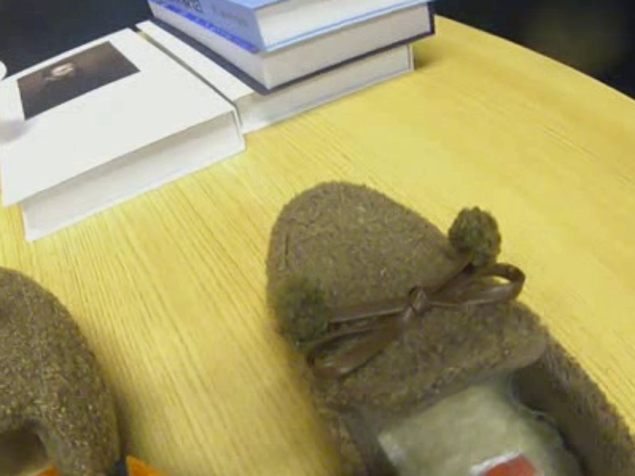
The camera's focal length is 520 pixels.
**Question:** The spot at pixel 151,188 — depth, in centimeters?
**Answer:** About 33.3 centimeters.

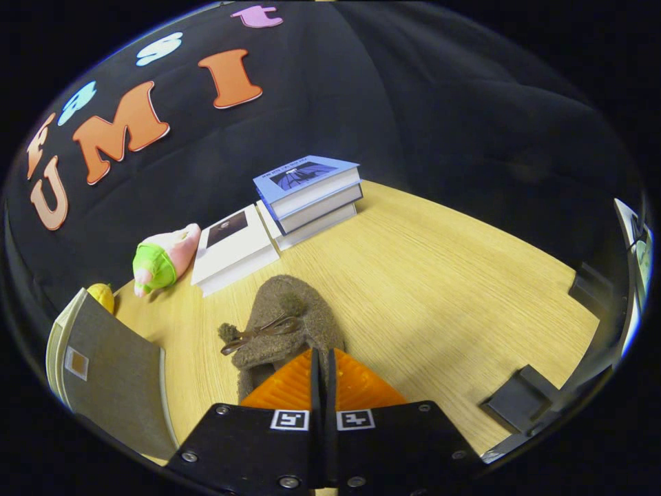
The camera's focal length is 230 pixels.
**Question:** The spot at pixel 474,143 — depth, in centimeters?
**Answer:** About 54.7 centimeters.

